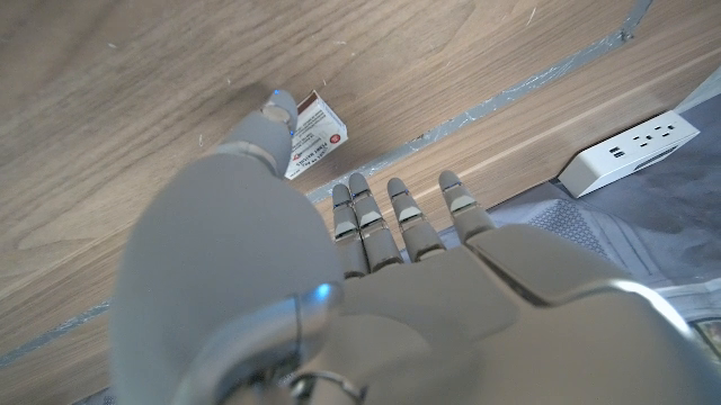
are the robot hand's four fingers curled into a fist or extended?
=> The four fingers are extended, not in a fist.
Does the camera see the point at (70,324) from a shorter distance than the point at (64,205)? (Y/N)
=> N
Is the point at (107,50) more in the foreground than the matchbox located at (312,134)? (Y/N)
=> Y
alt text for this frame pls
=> A grey robotic hand reaches over a wood-grain surface toward a small printed item.
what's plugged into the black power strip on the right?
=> nothing, and the strip is white
